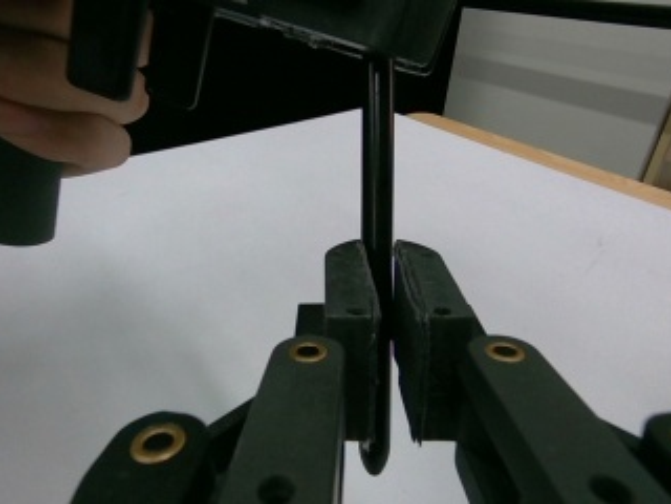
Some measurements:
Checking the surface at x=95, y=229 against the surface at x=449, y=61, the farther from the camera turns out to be the surface at x=449, y=61.
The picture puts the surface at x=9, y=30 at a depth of 13.3 centimeters.
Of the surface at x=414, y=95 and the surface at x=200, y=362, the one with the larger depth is the surface at x=414, y=95.
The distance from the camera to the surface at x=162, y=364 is 22.3 centimeters.
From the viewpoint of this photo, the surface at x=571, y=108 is 140.5 centimeters away.
